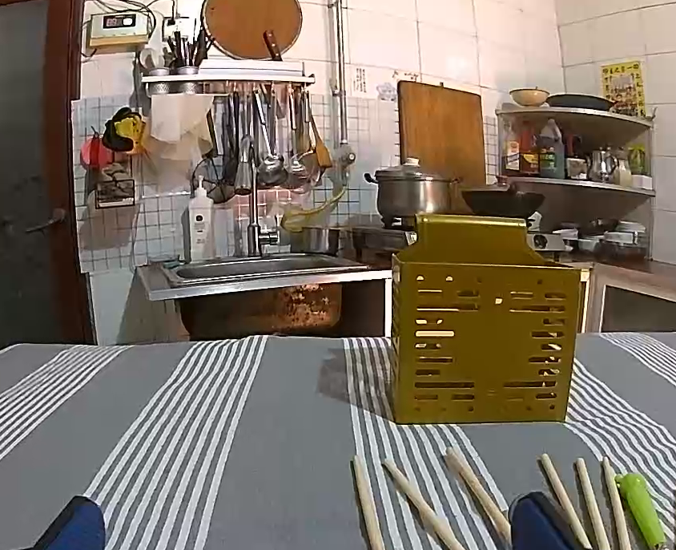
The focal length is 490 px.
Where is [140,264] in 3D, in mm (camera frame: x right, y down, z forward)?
(-666, -53, 1595)

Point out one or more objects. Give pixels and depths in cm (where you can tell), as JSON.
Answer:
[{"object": "grey striped tablecloth", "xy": [186, 494], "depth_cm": 27.4}, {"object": "green handle", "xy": [644, 511], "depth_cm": 22.8}, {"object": "dark door", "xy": [2, 173], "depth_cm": 136.9}, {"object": "yellow slotted utensil holder", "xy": [484, 355], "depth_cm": 37.9}, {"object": "sink", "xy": [258, 273]}]

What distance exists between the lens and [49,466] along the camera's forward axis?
290 mm

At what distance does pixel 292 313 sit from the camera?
1.299 m

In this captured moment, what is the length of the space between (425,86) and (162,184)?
3.736ft

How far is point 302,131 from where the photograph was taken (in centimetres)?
172.4

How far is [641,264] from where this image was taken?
5.794 feet

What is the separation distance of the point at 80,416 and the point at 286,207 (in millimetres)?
1420

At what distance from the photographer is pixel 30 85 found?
4.487 ft

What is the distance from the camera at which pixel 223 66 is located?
1580 millimetres

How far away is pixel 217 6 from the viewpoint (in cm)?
157.4

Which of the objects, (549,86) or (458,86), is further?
(549,86)

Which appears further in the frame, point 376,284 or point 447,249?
point 376,284

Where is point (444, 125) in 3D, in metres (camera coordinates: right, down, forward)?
(0.456, -0.649, 2.028)

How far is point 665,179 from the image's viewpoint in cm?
188.1

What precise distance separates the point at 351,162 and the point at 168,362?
4.545 ft

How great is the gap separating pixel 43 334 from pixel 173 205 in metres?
0.635

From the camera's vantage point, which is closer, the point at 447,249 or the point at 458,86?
the point at 447,249
